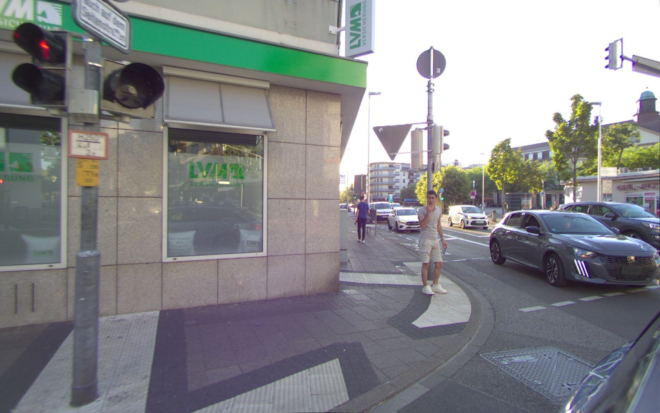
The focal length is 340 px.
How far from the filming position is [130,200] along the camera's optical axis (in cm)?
455

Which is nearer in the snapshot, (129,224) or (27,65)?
(27,65)

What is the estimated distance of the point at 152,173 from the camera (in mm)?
4677

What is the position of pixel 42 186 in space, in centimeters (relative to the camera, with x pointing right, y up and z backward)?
(-348, 19, -419)

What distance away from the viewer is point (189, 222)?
4.88 metres

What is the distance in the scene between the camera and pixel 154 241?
4.69 metres

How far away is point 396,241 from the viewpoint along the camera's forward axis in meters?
14.5

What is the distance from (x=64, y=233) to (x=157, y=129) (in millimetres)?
1708

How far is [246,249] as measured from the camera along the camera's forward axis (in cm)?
525

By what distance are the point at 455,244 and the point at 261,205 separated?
1026 cm

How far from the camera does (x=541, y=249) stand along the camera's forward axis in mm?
7213

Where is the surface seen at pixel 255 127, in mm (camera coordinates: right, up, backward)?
(-944, 975, -4606)

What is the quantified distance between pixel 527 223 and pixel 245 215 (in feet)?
22.7

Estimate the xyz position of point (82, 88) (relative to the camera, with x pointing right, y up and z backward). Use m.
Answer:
(-1.78, 0.80, -2.50)

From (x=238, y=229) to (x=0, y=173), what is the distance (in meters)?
2.86

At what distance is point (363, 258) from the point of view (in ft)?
30.7

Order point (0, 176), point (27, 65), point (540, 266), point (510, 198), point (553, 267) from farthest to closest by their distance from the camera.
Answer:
1. point (510, 198)
2. point (540, 266)
3. point (553, 267)
4. point (0, 176)
5. point (27, 65)

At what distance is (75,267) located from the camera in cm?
432

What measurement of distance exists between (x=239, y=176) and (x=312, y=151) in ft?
4.12

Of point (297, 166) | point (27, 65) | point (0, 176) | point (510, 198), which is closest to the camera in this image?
point (27, 65)

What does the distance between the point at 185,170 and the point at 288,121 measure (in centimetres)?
173

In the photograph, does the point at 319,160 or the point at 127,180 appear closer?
the point at 127,180

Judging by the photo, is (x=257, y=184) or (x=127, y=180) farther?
(x=257, y=184)
